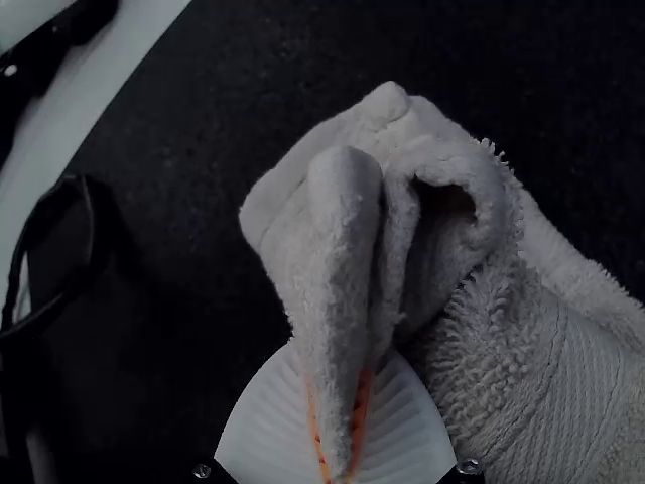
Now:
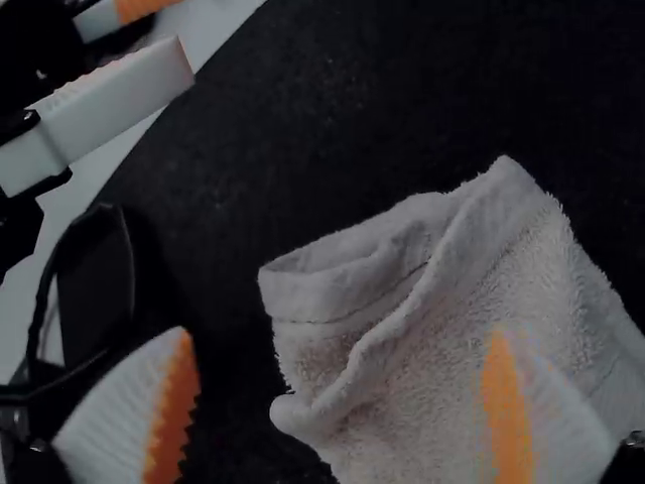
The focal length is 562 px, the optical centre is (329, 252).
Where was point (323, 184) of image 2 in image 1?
[259, 128]
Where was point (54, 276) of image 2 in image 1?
[25, 255]
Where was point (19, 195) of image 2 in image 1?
out of view
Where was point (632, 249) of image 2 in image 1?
[549, 152]
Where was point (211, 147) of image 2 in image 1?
[162, 111]
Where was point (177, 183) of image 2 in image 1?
[133, 148]
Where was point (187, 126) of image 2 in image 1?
[143, 96]
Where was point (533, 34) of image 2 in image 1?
out of view
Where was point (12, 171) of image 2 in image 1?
out of view
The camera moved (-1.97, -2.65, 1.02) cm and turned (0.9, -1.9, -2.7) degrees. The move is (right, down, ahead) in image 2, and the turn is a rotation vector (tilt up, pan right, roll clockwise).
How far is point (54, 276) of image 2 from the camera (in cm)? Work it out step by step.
Match in image 1: (25, 255)
Lens distortion: too large to triangulate
Estimated depth ≈ 44.7 cm
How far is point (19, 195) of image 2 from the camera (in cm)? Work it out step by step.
Match in image 1: out of view, so can't triangulate
Estimated depth ≈ 12.9 cm
